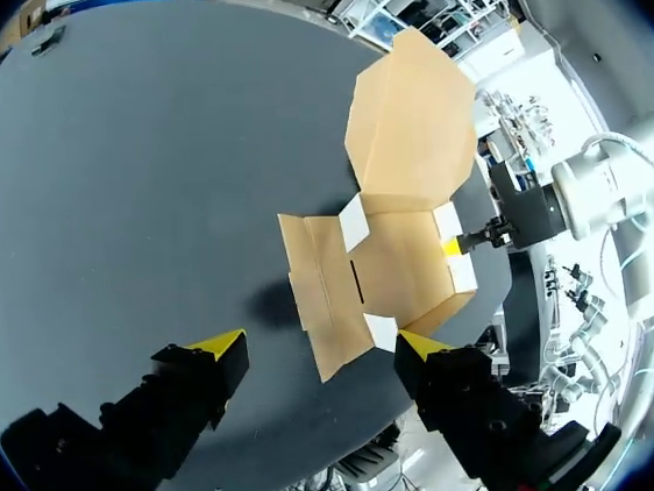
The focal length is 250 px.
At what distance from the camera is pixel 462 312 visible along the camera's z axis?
34.6cm

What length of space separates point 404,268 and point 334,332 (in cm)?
12.3

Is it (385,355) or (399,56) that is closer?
(399,56)

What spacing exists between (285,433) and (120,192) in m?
0.235

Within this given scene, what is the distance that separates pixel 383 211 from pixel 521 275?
3.624ft

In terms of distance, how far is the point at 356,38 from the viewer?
89.28 inches

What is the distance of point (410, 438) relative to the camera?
3.963 ft

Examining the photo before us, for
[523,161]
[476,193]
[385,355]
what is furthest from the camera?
[523,161]

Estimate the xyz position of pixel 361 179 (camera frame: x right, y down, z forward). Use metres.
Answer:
(0.032, -0.061, 0.221)

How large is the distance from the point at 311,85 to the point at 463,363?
0.347 meters

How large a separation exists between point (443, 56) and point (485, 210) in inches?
18.21

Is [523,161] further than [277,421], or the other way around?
[523,161]

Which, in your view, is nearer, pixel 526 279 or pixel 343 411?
pixel 343 411

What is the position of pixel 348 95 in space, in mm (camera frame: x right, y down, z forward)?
(34, -229, 326)

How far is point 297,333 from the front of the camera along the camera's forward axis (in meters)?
0.191

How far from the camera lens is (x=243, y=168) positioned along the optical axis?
203 millimetres

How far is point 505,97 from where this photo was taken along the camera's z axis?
304.9cm

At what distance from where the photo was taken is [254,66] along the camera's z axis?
24.2cm

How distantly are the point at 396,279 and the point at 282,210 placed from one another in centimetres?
14.7

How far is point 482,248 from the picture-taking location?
455 mm

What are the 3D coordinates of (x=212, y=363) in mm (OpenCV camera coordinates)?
(-41, 43, 75)

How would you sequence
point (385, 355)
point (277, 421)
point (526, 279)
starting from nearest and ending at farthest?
1. point (277, 421)
2. point (385, 355)
3. point (526, 279)

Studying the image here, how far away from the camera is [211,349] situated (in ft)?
0.276
